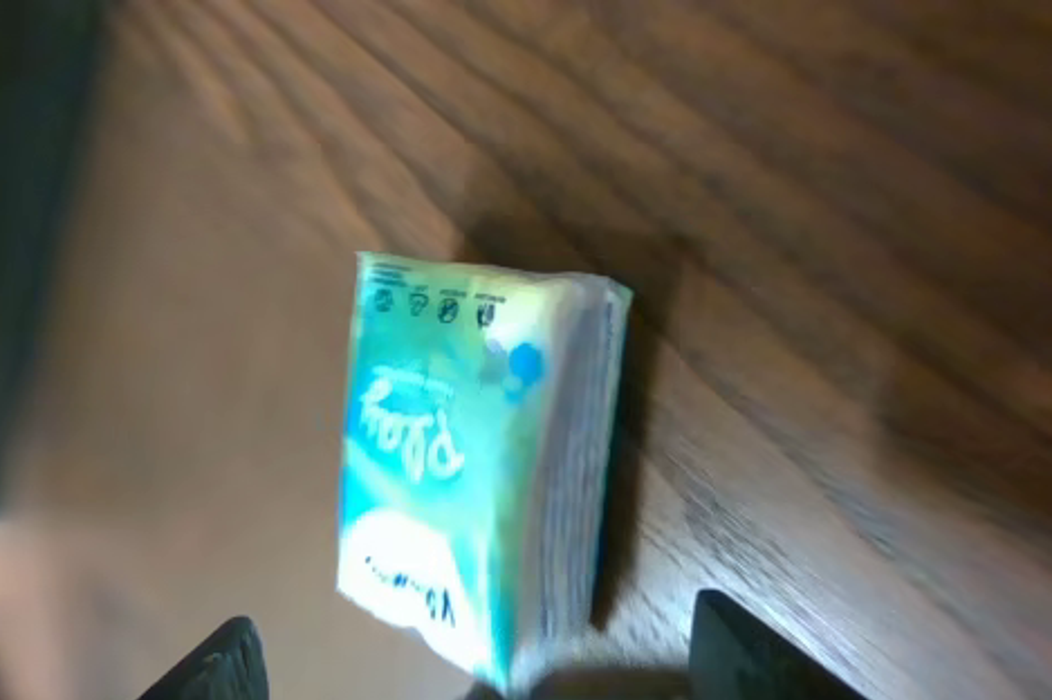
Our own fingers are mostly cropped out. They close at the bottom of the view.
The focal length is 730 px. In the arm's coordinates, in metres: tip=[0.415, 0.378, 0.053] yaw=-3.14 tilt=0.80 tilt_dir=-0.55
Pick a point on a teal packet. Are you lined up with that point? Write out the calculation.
Teal packet: at (487, 344)
Going straight down, the gripper lands at: (660, 574)
Gap right in the picture ≈ -0.015 m
Gap up in the picture ≈ 0.043 m
Picture right, in the arm's axes = (cos(yaw), sin(yaw)) = (cos(-3.14), sin(-3.14)) = (-1.000, -0.002)
Picture up, in the arm's axes = (-sin(yaw), cos(yaw)) = (0.002, -1.000)
Move = gap right × picture right + gap up × picture up = -0.015 × (-1.000, -0.002) + 0.043 × (0.002, -1.000) = (0.015, -0.043) m
Target = tip + move = (0.415, 0.378) + (0.015, -0.043) = (0.430, 0.335) m
Length of the move = √(0.015² + (-0.043)²) = 0.046 m
Lined up (within 0.02 m)? 0.046 ≥ 0.02, so no
